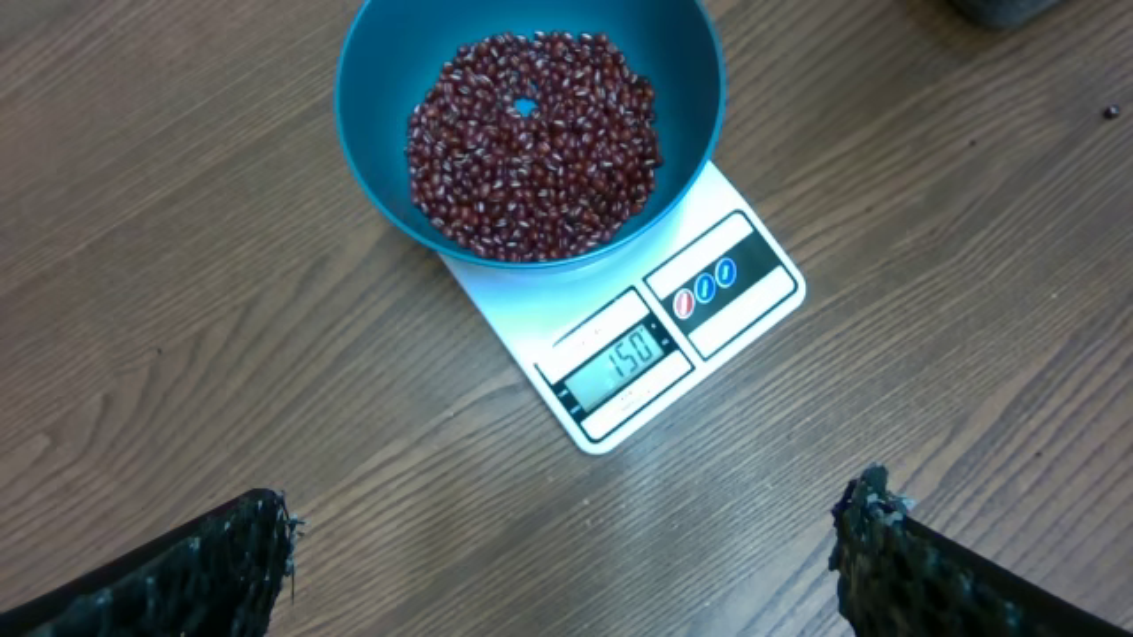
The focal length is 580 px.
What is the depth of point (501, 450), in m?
0.31
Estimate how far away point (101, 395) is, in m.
0.33
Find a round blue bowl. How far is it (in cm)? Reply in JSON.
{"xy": [408, 34], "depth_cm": 27.7}
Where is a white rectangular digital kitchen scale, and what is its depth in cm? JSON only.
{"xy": [620, 328], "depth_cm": 30.6}
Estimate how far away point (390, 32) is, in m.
0.27
